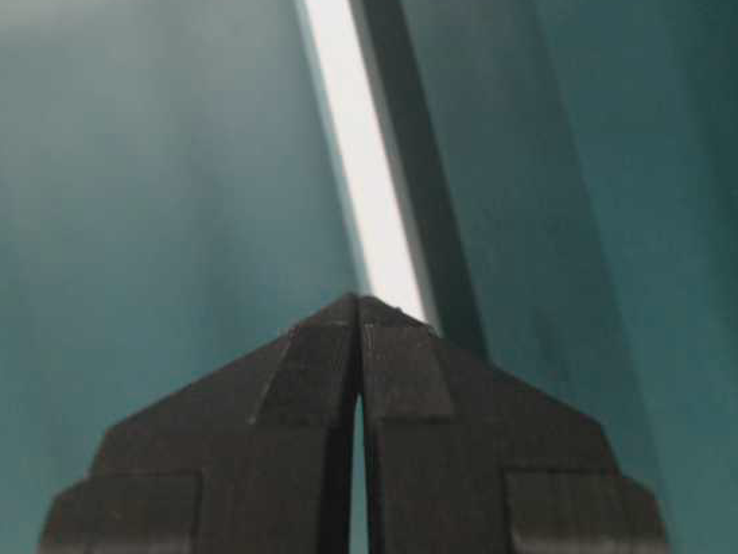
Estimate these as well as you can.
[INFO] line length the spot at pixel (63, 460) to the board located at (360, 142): 17.9 cm
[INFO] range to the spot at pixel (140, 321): 35.9 cm
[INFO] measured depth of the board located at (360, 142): 33.2 cm
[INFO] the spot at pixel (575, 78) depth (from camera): 32.6 cm
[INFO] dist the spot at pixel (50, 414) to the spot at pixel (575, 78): 25.1 cm
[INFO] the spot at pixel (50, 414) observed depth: 36.5 cm
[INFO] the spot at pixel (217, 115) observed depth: 36.0 cm
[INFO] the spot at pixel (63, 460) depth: 36.1 cm
